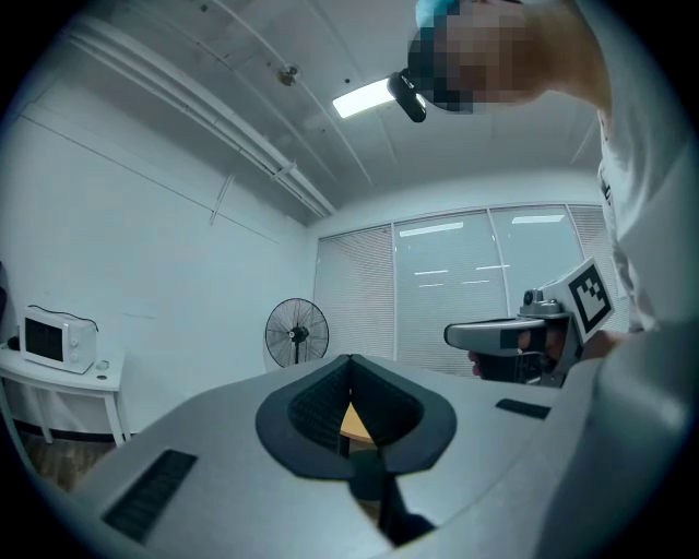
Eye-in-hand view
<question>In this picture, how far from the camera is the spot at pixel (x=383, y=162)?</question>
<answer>I'd say 232.3cm.</answer>
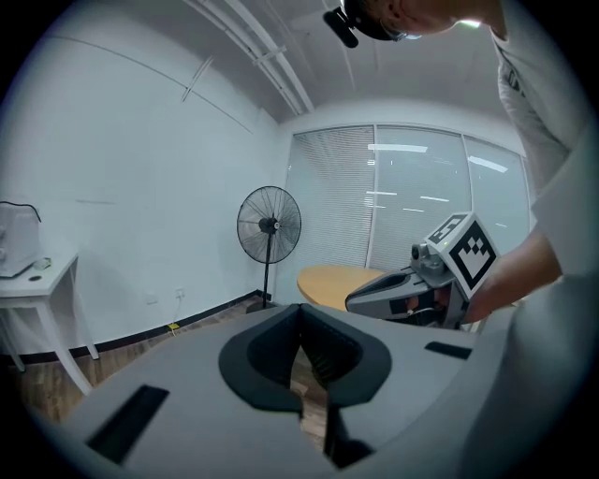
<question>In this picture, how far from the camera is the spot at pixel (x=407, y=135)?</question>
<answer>I'd say 122.0cm.</answer>
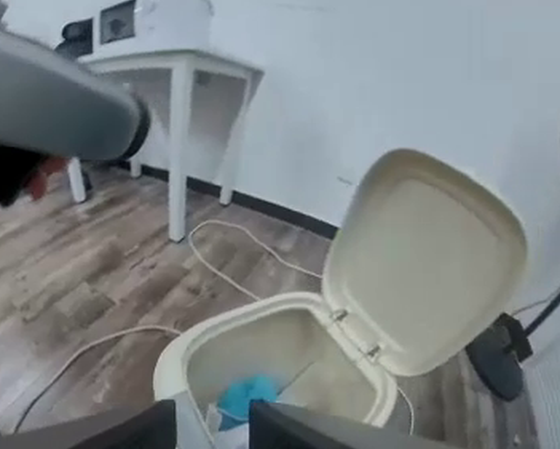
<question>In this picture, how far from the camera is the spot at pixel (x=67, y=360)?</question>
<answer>I'd say 44.4cm.</answer>
